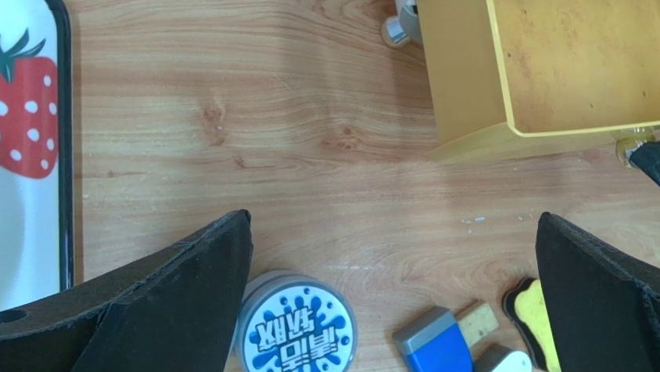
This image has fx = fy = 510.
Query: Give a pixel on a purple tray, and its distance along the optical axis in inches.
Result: purple tray not found
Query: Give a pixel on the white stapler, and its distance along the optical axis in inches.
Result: not in frame
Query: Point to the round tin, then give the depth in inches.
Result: (x=299, y=336), 11.0 inches
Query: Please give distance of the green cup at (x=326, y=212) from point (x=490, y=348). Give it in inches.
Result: green cup not found
